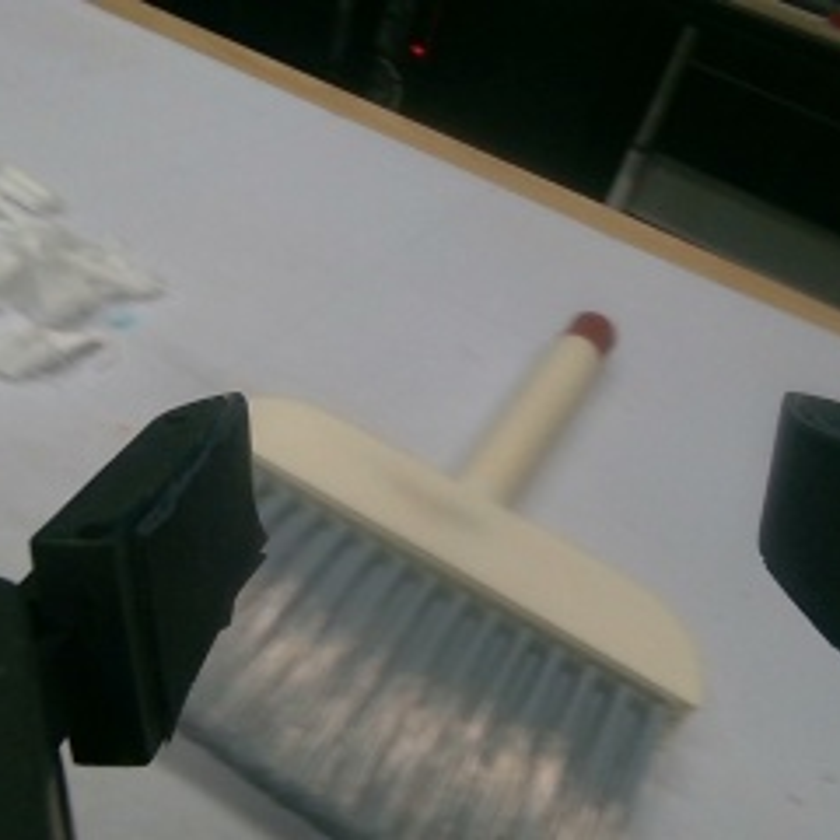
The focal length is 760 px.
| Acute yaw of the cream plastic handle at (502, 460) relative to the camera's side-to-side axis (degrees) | 62 |
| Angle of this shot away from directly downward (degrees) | 51 |
